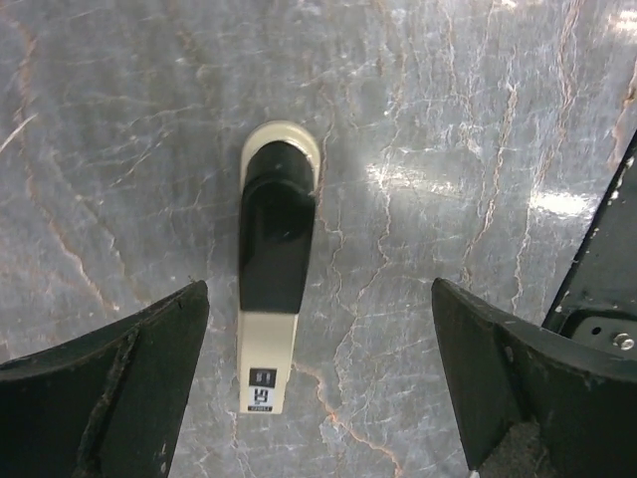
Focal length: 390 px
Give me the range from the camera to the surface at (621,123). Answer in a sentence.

It's roughly 20.0 cm from the lens.

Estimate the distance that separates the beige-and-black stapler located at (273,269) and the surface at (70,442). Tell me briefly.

Straight line: 8.8 cm.

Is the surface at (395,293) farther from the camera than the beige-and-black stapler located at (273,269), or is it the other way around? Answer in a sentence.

That's the surface at (395,293).

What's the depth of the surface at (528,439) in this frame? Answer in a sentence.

I'd say 8.0 cm.

